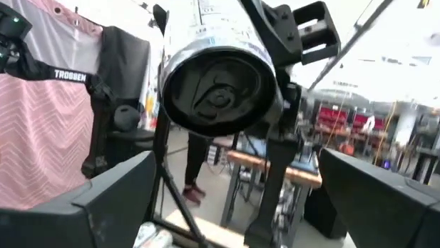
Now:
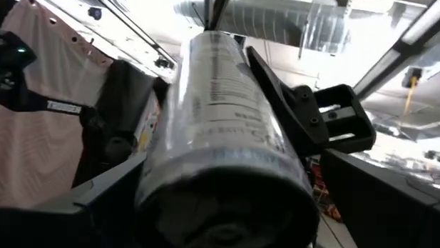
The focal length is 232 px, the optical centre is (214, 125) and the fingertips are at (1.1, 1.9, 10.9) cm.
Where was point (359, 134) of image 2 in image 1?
[328, 43]
